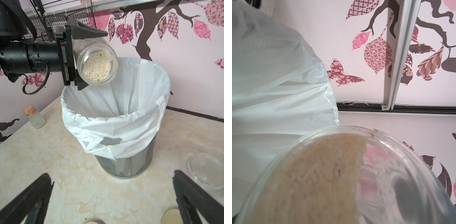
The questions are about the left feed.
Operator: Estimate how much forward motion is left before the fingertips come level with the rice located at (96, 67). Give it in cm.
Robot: approximately 19.5 cm
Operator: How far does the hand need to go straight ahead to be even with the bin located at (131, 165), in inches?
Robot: approximately 7.3 in
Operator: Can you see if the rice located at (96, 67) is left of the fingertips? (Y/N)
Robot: Y
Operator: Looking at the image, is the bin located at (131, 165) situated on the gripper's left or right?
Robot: right
